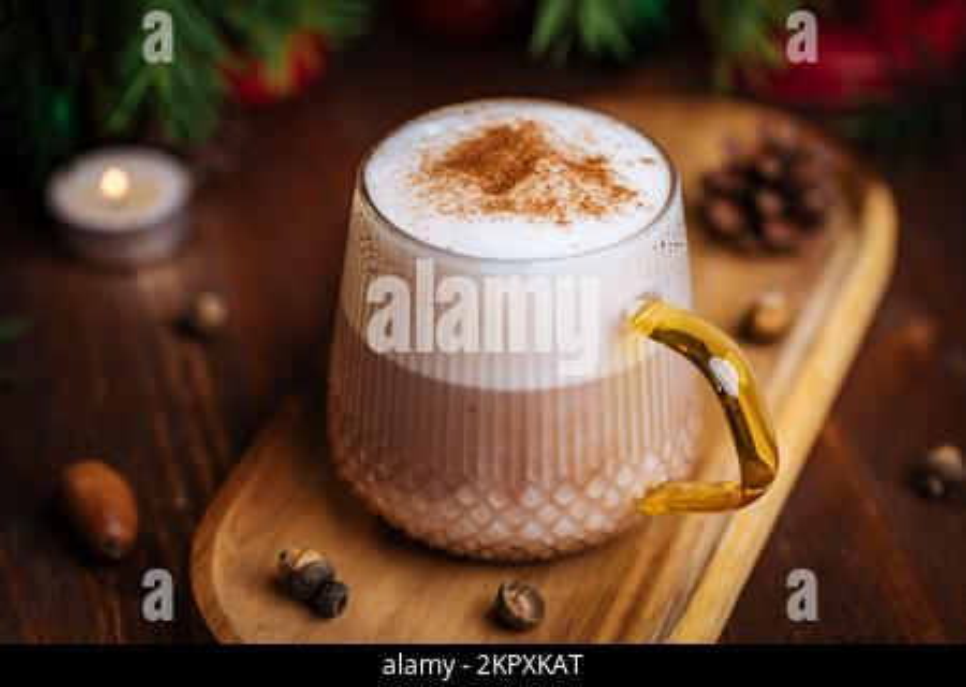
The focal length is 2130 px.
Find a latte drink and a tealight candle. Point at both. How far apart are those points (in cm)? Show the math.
Latte drink: at (484, 374), depth ~ 51.1 cm
Tealight candle: at (121, 205), depth ~ 65.3 cm
Difference in the image plane ~ 12.2 cm
Depth difference = 65.3 - 51.1 = 14.2 cm
Distance = sqrt(difference in the image plane**2 + depth difference**2) = sqrt(12.2**2 + 14.2**2) = 18.7 cm
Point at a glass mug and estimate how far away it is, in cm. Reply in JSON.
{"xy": [524, 406], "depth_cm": 51.5}
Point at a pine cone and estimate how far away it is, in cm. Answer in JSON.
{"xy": [769, 194], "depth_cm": 64.8}
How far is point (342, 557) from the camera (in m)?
0.54
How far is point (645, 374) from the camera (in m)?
0.52
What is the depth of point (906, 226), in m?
0.69
